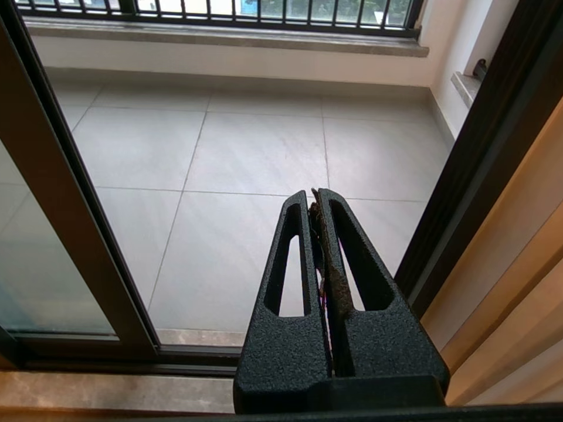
I'm checking: the door track at pixel (x=197, y=360) further than 1.3 metres from the camera?
(1) No (2) Yes
1
Of the stile at pixel (x=42, y=176) and the spot at pixel (x=91, y=372), which is a longer way from the camera?
(1) the stile at pixel (x=42, y=176) (2) the spot at pixel (x=91, y=372)
2
Can you tell how far the spot at pixel (x=206, y=58) is from the camera?
(1) 1.919 metres (2) 1.130 metres
1
Tell me the distance from the viewpoint to the spot at pixel (x=419, y=23).
(1) 11.621 metres (2) 1.892 metres (3) 6.345 metres (4) 3.465 metres
2
In this picture, how far from the camera is the spot at pixel (x=52, y=201)?
(1) 0.368 metres (2) 0.610 metres
2
